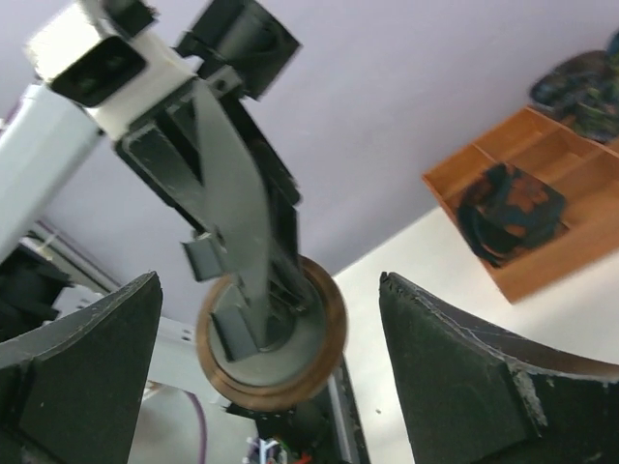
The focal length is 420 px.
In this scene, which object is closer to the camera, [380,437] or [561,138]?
[380,437]

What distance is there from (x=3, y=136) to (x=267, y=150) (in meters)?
0.20

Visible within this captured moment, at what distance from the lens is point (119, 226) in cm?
67.7

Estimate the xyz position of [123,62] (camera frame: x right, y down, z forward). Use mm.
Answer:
(-90, -82, 194)

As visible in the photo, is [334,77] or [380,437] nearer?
[380,437]

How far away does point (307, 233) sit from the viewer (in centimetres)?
73.6

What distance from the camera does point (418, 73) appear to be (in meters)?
0.62

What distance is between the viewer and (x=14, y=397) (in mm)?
62

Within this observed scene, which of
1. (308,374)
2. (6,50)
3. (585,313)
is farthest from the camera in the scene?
(6,50)

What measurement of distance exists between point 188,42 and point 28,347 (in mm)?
247

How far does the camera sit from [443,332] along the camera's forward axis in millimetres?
97

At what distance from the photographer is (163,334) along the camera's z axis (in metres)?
0.39

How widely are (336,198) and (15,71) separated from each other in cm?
51.1

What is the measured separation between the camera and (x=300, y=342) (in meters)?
0.23

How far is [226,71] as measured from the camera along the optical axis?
0.23m

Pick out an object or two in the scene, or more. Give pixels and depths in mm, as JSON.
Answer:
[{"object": "stand", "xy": [272, 334], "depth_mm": 227}]

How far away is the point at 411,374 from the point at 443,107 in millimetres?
600

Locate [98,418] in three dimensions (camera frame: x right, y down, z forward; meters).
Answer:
(-0.049, 0.043, 0.092)
